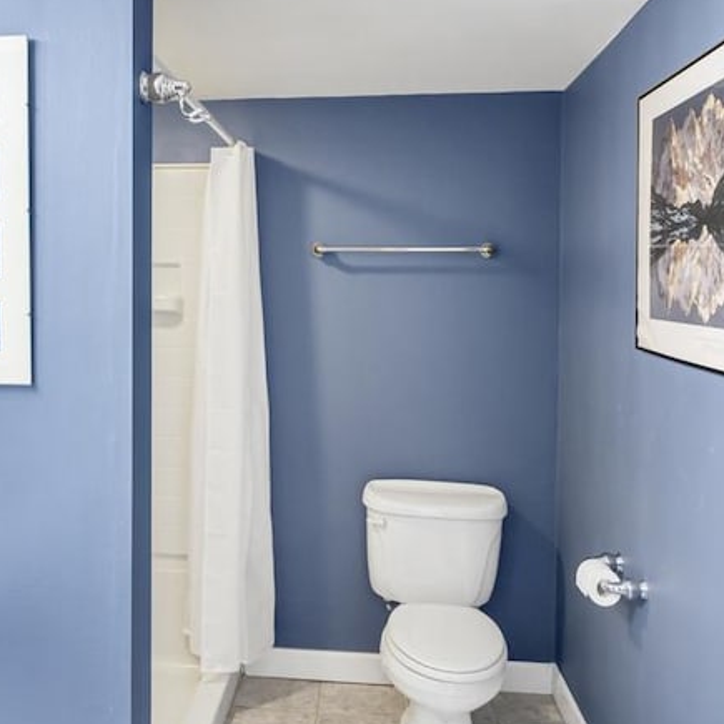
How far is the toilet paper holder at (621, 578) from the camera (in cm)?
239.8
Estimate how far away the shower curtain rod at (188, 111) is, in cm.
177.7
